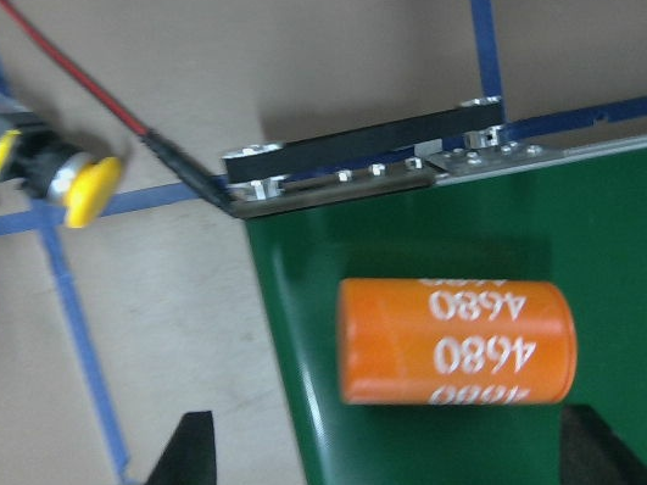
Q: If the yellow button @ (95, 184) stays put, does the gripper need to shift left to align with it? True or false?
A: True
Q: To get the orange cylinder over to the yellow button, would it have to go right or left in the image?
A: Left
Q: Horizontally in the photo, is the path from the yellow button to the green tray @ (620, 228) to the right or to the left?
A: Right
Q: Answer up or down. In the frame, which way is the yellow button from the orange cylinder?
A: Up
